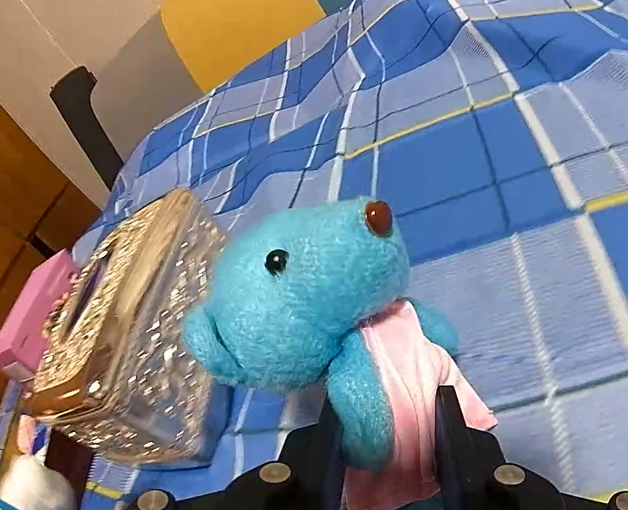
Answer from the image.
**Question:** At which pixel can you see a glittery gold tissue box, and how far away, in mm?
**Answer:** (127, 327), 202 millimetres

**Question:** Check whether the camera can see a pink cloth.
**Answer:** Yes

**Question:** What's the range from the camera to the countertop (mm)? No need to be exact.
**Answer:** Can't see any countertop

